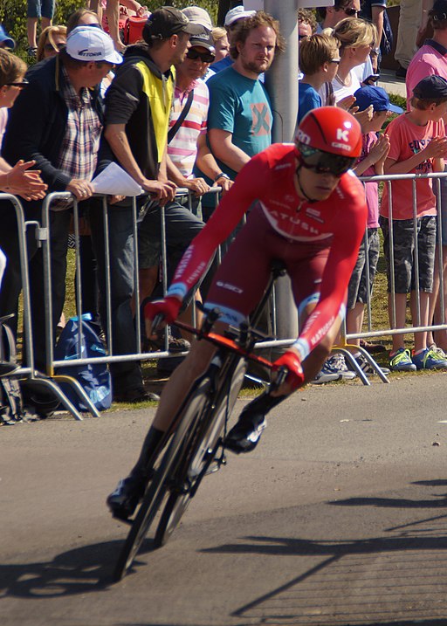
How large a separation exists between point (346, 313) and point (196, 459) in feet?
27.9

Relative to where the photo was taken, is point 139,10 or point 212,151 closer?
point 212,151

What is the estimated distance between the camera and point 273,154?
34.8ft

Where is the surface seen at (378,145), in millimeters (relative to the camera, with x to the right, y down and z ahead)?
(1338, -1447, 17937)

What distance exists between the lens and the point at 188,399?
374 inches

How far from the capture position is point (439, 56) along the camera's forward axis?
68.1 ft

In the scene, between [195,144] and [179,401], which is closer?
[179,401]

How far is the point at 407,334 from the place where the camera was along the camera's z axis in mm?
21828

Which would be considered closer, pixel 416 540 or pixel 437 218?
pixel 416 540

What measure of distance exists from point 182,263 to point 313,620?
2.05 m

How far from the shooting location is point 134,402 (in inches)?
639

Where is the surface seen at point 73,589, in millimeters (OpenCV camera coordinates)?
(-680, 1256, 9430)

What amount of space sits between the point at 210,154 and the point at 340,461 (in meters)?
4.22

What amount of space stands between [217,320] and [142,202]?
227 inches

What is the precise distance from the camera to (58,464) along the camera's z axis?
13.1m

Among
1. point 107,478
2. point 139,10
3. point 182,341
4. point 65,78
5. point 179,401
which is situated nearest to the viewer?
point 179,401

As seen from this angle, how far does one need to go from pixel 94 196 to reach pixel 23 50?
21.6 m

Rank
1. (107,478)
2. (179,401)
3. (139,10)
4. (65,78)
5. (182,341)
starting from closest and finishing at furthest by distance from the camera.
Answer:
(179,401) < (107,478) < (65,78) < (182,341) < (139,10)

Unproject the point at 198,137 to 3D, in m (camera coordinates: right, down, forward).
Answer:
(-0.20, -1.43, 16.98)

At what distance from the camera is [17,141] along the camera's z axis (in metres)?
14.9

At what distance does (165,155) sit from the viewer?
16.4 metres

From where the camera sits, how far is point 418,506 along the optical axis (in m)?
11.7

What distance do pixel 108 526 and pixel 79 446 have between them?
2.83 metres
